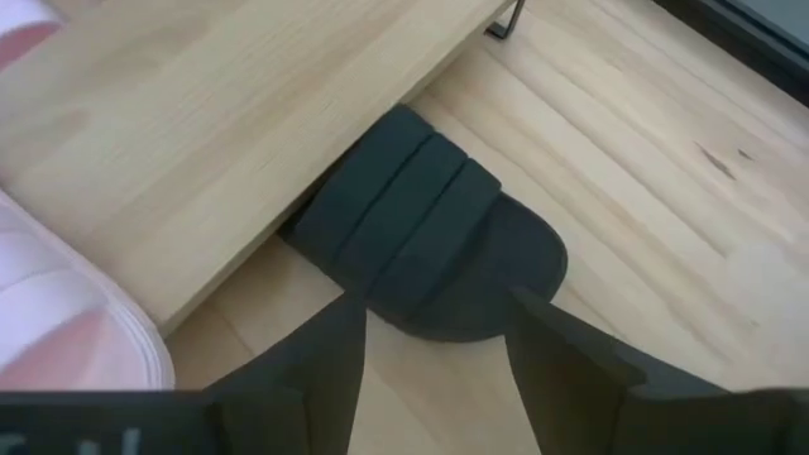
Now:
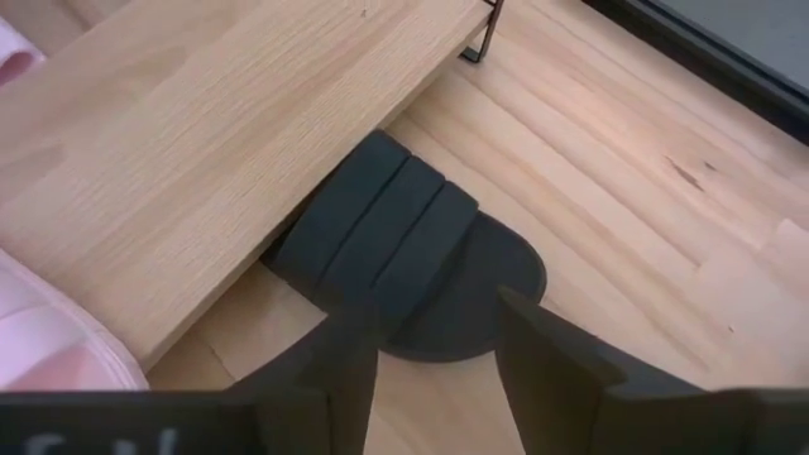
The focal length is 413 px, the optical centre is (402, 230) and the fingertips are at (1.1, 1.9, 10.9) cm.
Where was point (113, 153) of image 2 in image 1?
[134, 121]
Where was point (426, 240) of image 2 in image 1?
[446, 219]
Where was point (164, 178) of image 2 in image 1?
[184, 148]
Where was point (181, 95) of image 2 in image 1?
[201, 64]
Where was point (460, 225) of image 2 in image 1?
[481, 205]
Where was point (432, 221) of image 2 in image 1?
[452, 200]
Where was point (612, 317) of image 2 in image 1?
[632, 305]
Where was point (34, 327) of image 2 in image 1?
[58, 289]
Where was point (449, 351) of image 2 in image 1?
[464, 330]
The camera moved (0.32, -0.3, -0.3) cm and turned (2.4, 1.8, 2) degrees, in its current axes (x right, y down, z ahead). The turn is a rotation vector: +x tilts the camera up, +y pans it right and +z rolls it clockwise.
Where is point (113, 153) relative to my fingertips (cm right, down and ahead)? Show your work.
In image 1: (134, 121)
Lens distortion: small
Without the rotation = (134, 121) rotated by (-2.4, -1.8, -2) degrees = (115, 147)
Parallax in y = 147 - 153 = -6 px, too small to triangulate
Estimated depth ≈ 22.8 cm
Right of the camera ≈ -16.2 cm
Down from the camera ≈ -4.3 cm
From the fingertips = (right, down, depth) - fingertips = (-16.2, -4.3, 22.8) - (1.1, 1.9, 10.9) = (-17.3, -6.2, 11.9) cm
Between the fingers? no
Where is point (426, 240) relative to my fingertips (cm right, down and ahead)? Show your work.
In image 1: (446, 219)
Lens distortion: small
Without the rotation = (446, 219) rotated by (-2.4, -1.8, -2) degrees = (433, 235)
Parallax in x = 433 - 426 = 7 px, too small to triangulate
Estimated depth ≈ 21.0 cm
Right of the camera = (x - centre x) × depth / focal length = (426 - 402) × 21.0 / 413 = 1.2 cm
Down from the camera = (y - centre y) × depth / focal length = (240 - 230) × 21.0 / 413 = 0.5 cm
From the fingertips = (right, down, depth) - fingertips = (1.2, 0.5, 21.0) - (1.1, 1.9, 10.9) = (0.1, -1.4, 10.1) cm
Between the fingers? no
